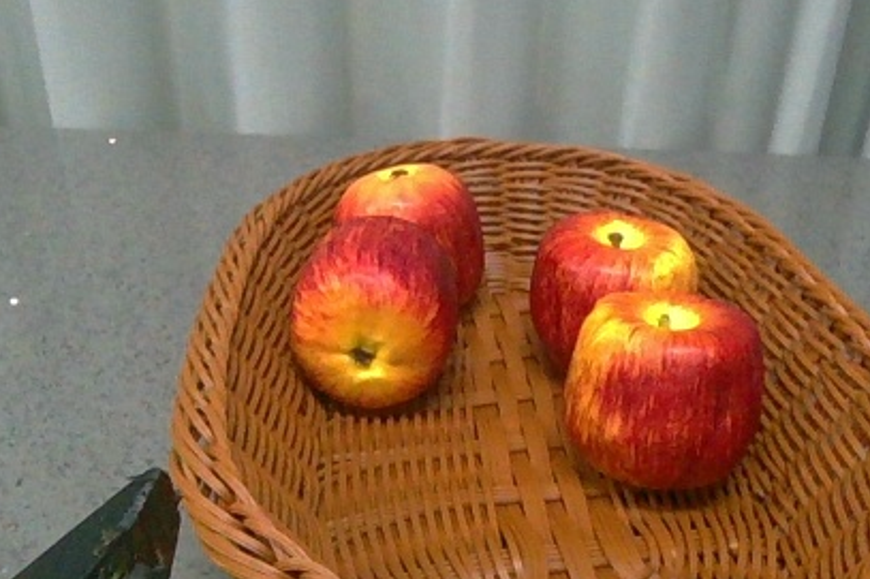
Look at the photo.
How wide is the apple @ column 667, row 366, so I know how far to open the claw?
Options: 65 mm | 39 mm
65 mm

distance from camera to the apple @ column 667, row 366?
Options: 271 mm | 186 mm
271 mm

